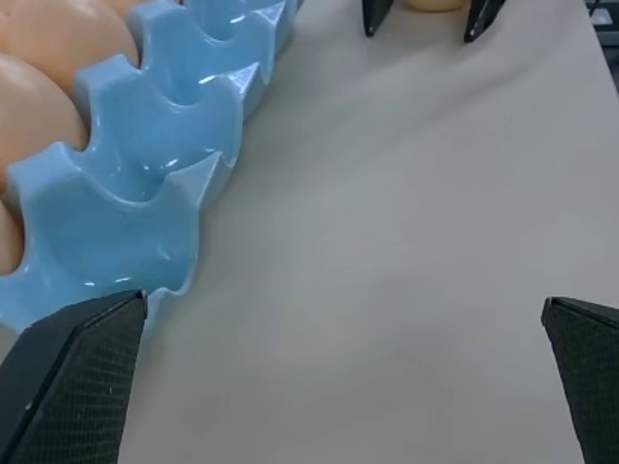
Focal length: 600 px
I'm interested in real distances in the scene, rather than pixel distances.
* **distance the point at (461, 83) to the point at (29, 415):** 22.2 cm
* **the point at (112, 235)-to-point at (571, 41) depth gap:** 9.5 cm
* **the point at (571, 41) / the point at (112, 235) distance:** 20.9 cm
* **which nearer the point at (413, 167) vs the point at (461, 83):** the point at (413, 167)
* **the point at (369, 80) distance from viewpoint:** 25.8 cm
